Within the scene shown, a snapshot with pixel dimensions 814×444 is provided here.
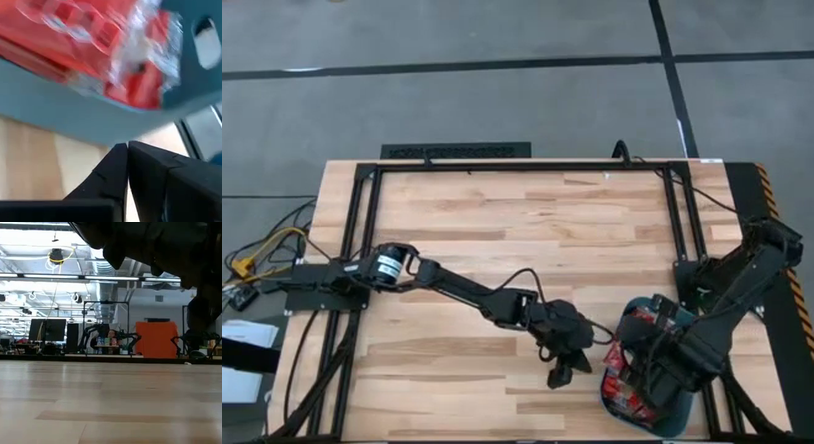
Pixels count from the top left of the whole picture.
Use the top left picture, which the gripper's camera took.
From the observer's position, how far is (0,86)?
5.26 inches

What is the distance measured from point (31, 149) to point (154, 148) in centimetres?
9.5

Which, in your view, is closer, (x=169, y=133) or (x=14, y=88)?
(x=14, y=88)

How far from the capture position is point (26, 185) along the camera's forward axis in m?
0.144

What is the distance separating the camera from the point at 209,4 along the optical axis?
212 mm

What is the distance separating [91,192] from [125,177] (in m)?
0.014

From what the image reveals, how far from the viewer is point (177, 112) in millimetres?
152

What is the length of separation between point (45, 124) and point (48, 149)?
1.8cm

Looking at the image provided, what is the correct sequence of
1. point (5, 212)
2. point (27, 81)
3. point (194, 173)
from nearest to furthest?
point (5, 212) → point (194, 173) → point (27, 81)

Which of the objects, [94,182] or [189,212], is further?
[94,182]

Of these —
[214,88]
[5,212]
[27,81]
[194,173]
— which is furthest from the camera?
[214,88]

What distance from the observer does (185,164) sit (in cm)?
6.9

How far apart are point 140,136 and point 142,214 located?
0.319 feet

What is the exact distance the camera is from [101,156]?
18.4 centimetres

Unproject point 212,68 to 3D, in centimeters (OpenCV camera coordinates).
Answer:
(7.9, -3.3, 18.7)

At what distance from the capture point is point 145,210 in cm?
7.7

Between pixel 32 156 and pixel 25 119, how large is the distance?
0.026m

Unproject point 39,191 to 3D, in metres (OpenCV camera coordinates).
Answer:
(-0.044, 0.050, 0.146)

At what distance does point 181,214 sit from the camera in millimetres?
48

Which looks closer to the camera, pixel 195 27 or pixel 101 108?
pixel 101 108

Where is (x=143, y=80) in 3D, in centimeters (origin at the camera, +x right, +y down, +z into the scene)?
(2.1, -2.0, 15.7)

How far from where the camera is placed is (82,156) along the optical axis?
0.175 m
